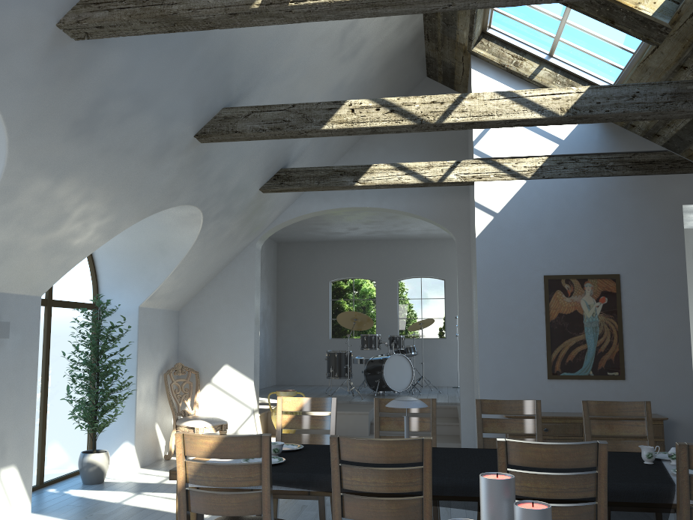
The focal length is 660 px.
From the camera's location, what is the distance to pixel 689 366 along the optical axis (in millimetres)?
6527

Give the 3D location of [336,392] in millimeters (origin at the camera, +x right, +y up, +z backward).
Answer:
(-172, -2329, -11691)

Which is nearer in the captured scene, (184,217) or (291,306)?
(184,217)

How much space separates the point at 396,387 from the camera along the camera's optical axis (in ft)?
35.9

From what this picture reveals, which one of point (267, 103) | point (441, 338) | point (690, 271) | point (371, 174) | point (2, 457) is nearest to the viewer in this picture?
point (2, 457)

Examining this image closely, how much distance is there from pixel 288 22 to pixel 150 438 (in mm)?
5748

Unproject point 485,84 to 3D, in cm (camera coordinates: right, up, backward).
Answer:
(149, 188, -714)

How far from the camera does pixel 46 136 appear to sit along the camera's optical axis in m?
4.12

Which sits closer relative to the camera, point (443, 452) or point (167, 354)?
point (443, 452)

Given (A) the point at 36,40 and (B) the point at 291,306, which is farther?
(B) the point at 291,306

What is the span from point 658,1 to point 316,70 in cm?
284

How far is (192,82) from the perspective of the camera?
483 cm

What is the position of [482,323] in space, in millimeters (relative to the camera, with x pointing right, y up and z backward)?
(1401, -651, -6851)

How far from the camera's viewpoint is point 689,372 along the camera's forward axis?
21.4 ft

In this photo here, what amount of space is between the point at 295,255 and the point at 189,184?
7.81 metres

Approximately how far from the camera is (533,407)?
15.8 feet

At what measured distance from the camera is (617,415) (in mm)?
4745

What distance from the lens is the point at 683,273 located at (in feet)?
21.8

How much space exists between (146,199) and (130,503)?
2.69 meters

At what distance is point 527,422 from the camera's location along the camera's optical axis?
15.8 ft

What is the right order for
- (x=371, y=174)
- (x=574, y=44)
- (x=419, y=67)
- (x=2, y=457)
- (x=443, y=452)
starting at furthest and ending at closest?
(x=419, y=67) > (x=371, y=174) > (x=574, y=44) > (x=2, y=457) > (x=443, y=452)

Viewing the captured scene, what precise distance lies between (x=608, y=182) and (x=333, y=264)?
7.52 meters

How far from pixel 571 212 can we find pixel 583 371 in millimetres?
1610
